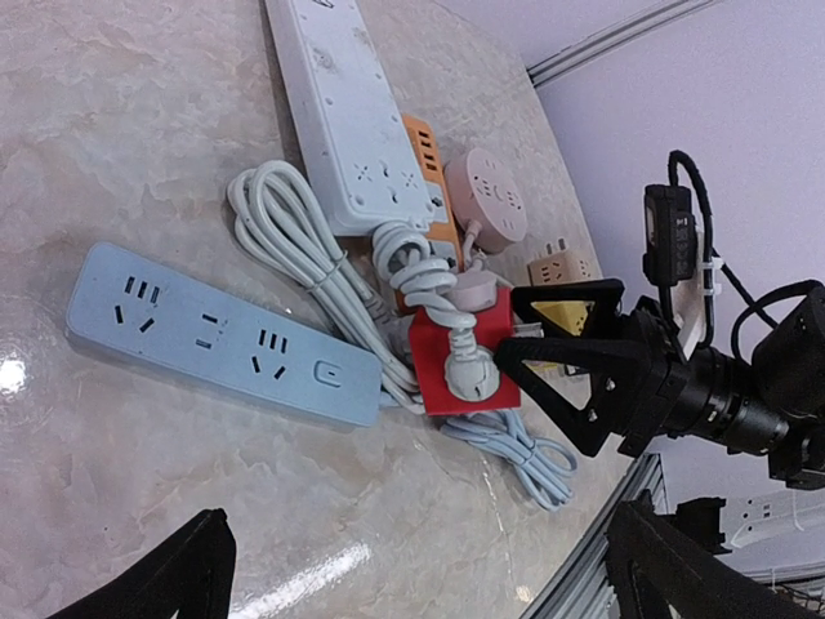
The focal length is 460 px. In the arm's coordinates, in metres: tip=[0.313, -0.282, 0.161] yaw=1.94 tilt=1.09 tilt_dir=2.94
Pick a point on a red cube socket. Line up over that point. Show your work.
Red cube socket: pixel (428, 338)
Spot straight below the gripper: (196, 499)
Offset right in the image ≈ 0.103 m
Offset up in the image ≈ 0.093 m
Image right, in the arm's axes = (cos(yaw), sin(yaw)) = (cos(1.94), sin(1.94)) = (-0.361, 0.933)
Image up, in the arm's axes = (-sin(yaw), cos(yaw)) = (-0.933, -0.361)
Move = offset right × image right + offset up × image up = 0.103 × (-0.361, 0.933) + 0.093 × (-0.933, -0.361) = (-0.124, 0.063) m
Target = tip + move = (0.313, -0.282) + (-0.124, 0.063) = (0.189, -0.219) m
Distance to move = √((-0.124)² + 0.063²) = 0.139 m
Lined up to begin with (within 0.02 m)? 0.139 ≥ 0.02, so no
